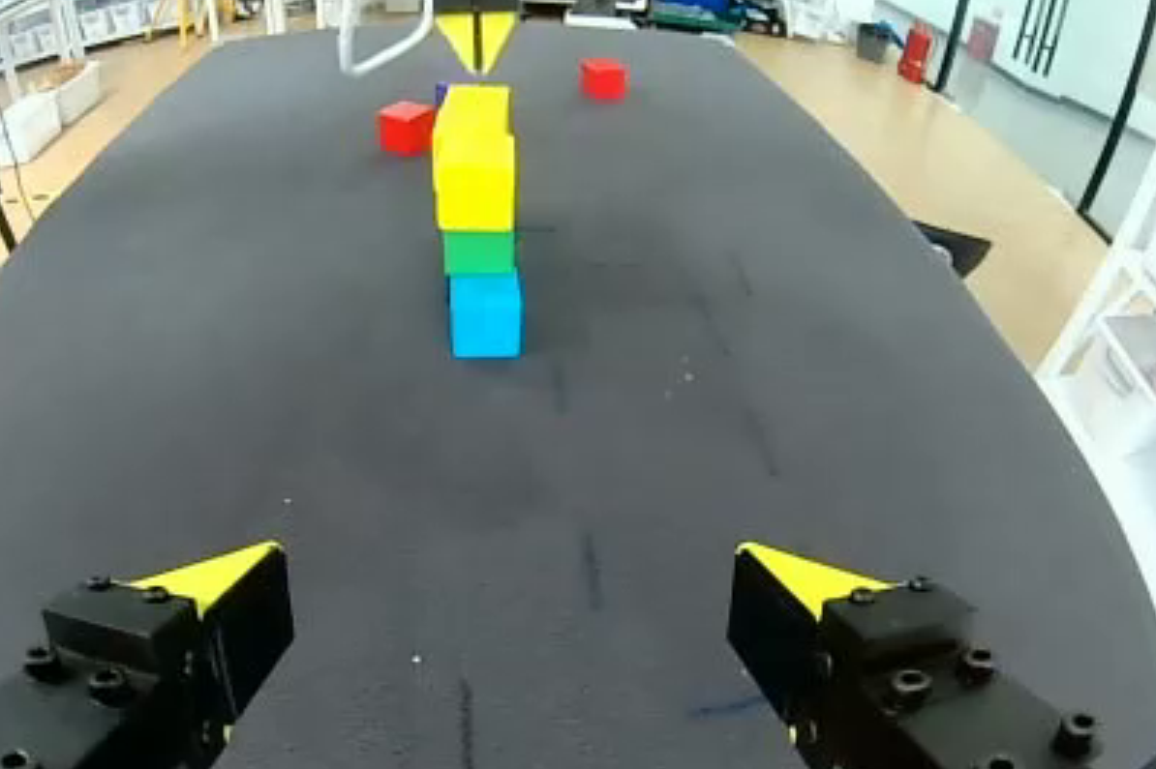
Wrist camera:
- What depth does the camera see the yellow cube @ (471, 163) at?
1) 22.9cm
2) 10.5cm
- 1
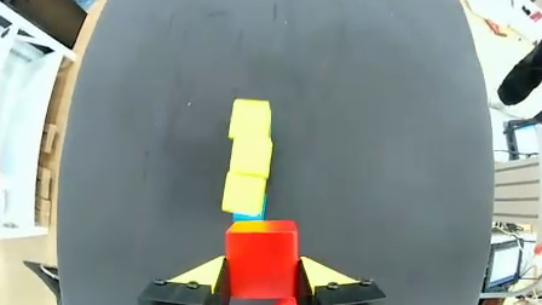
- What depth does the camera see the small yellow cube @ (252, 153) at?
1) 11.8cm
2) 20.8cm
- 2
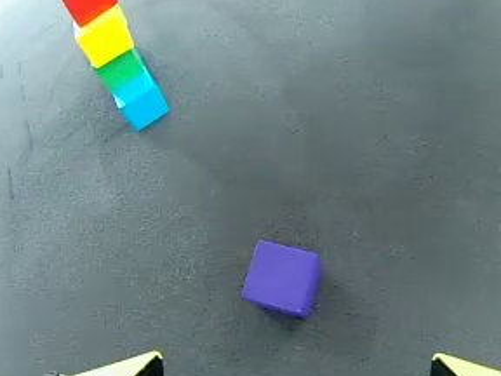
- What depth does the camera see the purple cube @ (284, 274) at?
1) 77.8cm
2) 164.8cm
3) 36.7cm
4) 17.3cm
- 4
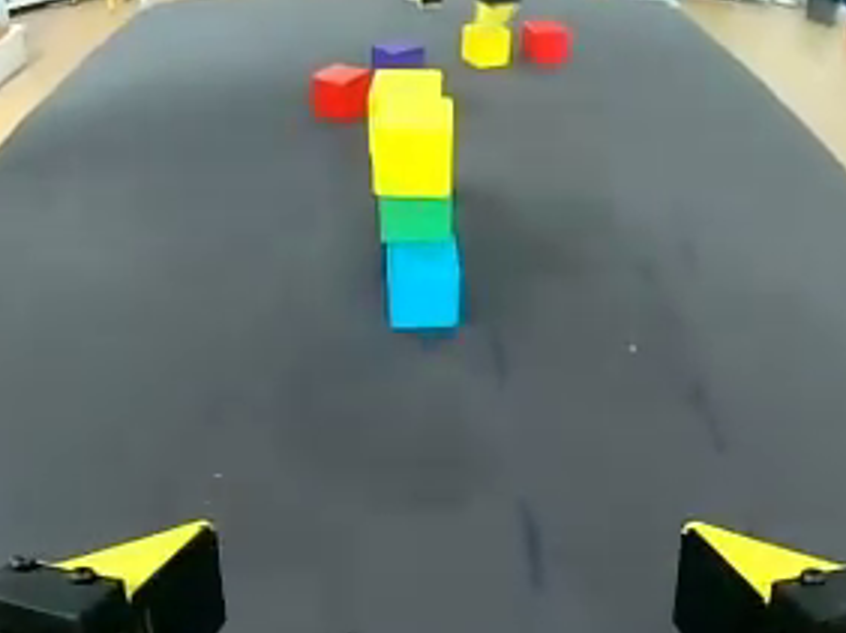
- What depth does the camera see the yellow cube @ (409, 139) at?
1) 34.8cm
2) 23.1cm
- 2
